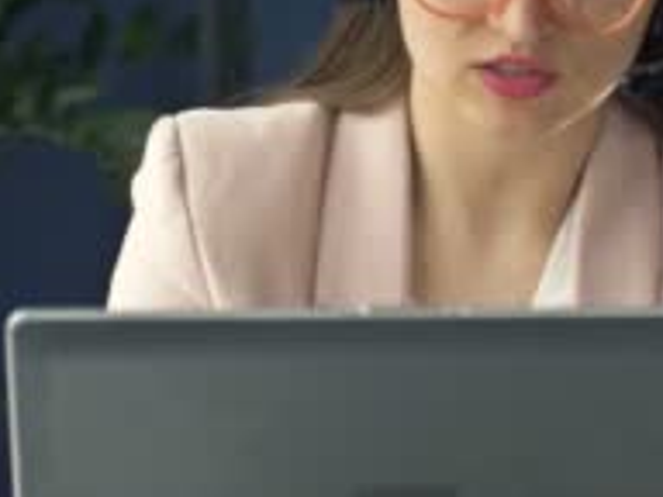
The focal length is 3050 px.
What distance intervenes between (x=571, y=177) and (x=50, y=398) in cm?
87

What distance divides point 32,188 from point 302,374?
2.34 meters

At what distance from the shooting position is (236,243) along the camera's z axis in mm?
2193

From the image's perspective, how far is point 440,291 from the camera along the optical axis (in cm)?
227

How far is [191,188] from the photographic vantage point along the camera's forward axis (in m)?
2.21

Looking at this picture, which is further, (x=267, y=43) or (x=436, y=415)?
(x=267, y=43)

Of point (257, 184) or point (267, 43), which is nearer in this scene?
point (257, 184)

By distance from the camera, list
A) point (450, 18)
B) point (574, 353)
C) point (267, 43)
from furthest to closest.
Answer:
1. point (267, 43)
2. point (450, 18)
3. point (574, 353)

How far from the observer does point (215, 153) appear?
2228mm

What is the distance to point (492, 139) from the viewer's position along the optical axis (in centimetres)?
227

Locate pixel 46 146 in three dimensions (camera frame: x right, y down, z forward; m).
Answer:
(-0.35, -0.13, 3.78)

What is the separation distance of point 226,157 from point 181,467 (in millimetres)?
760

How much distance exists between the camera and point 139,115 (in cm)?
337

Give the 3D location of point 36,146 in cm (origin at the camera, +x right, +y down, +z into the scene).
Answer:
(-36, -13, 378)

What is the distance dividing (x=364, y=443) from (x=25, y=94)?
1.95 m

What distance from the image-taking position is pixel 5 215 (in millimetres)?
3786

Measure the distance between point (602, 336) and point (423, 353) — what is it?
0.09 meters

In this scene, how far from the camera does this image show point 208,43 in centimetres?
337

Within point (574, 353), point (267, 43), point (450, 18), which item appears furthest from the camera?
point (267, 43)

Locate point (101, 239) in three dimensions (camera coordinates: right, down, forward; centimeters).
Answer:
(-28, -1, 379)

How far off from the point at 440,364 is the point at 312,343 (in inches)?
2.5

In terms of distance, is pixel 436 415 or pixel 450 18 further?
pixel 450 18

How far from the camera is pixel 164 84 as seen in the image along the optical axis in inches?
148
